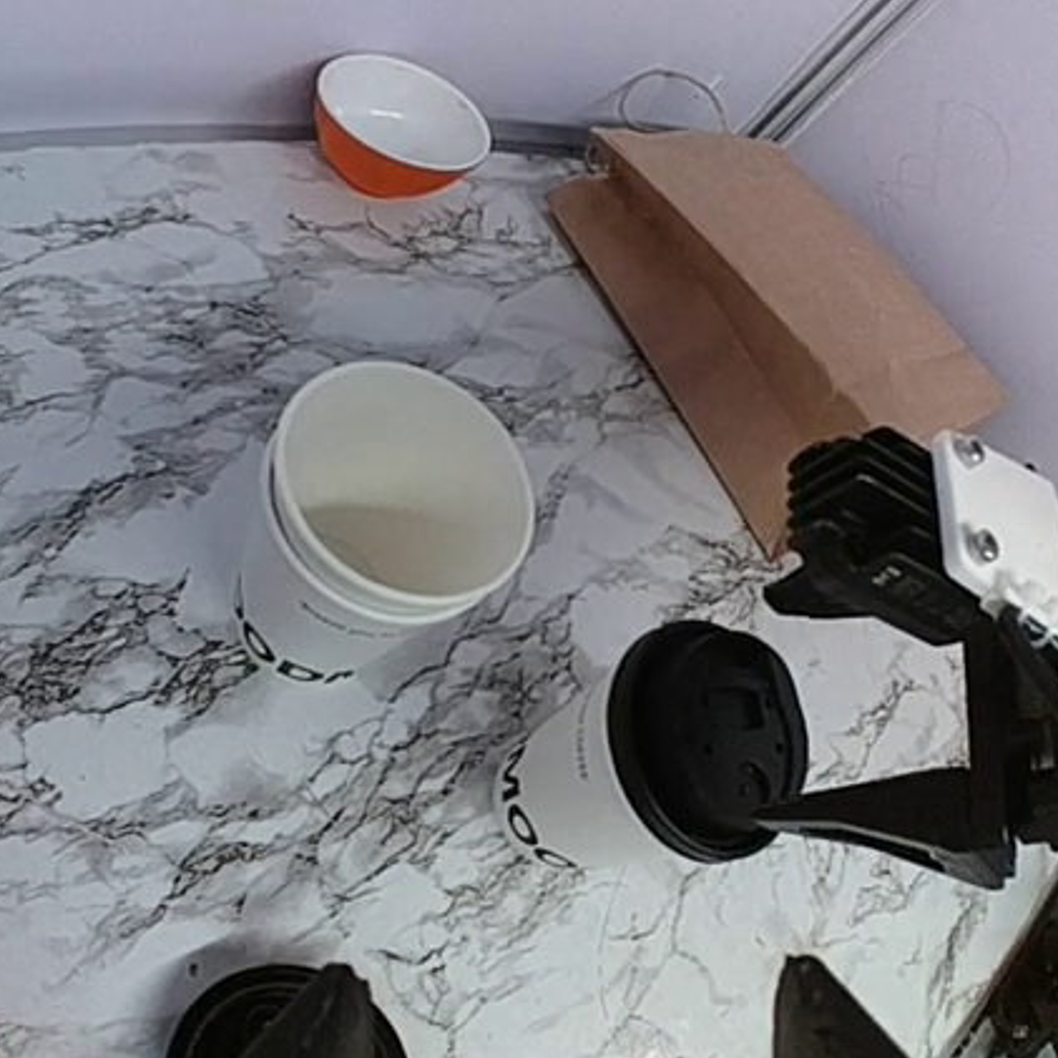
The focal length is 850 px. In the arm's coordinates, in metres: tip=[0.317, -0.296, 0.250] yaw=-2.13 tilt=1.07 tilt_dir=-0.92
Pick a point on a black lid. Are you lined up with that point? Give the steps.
Black lid: pixel (707, 719)
Spot straight below the gripper: (231, 991)
Error right in the picture ≈ 0.126 m
Error up in the picture ≈ 0.094 m
Picture right, in the arm's axes = (cos(yaw), sin(yaw)) = (cos(-2.13), sin(-2.13)) = (-0.531, -0.848)
Picture up, in the arm's axes = (-sin(yaw), cos(yaw)) = (0.848, -0.531)
Move = error right × picture right + error up × picture up = 0.126 × (-0.531, -0.848) + 0.094 × (0.848, -0.531) = (0.013, -0.157) m
Target = tip + move = (0.317, -0.296) + (0.013, -0.157) = (0.330, -0.453) m
Distance to move = √(0.013² + (-0.157)²) = 0.158 m
Lined up (within 0.02 m)? 0.158 ≥ 0.02, so no
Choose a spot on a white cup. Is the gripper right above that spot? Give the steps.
White cup: pixel (393, 518)
Spot straight below the gripper: (231, 991)
Error right in the picture ≈ 0.034 m
Error up in the picture ≈ 0.184 m
Picture right, in the arm's axes = (cos(yaw), sin(yaw)) = (cos(-2.13), sin(-2.13)) = (-0.531, -0.848)
Picture up, in the arm's axes = (-sin(yaw), cos(yaw)) = (0.848, -0.531)
Move = error right × picture right + error up × picture up = 0.034 × (-0.531, -0.848) + 0.184 × (0.848, -0.531) = (0.138, -0.127) m
Target = tip + move = (0.317, -0.296) + (0.138, -0.127) = (0.455, -0.423) m
Distance to move = √(0.138² + (-0.127)²) = 0.188 m
Lined up (within 0.02 m)? 0.188 ≥ 0.02, so no
